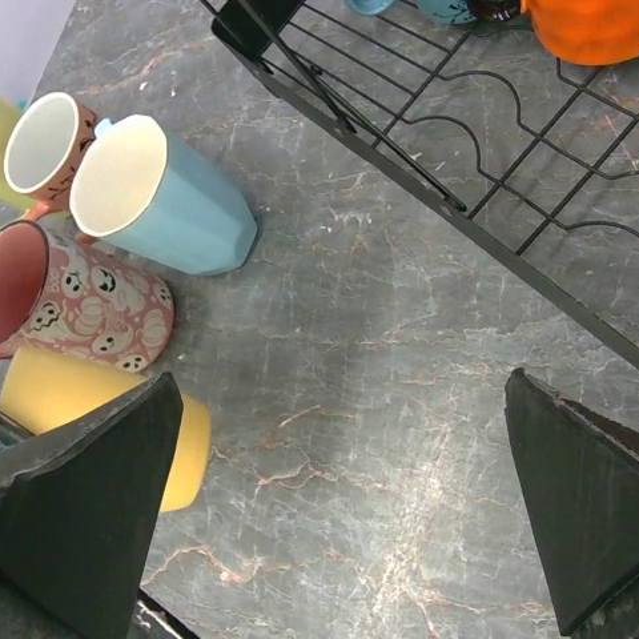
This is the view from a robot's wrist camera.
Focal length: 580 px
Between the light blue cup at (156, 203) and the pink cup at (57, 298), which lies closer to the gripper fingers?
light blue cup
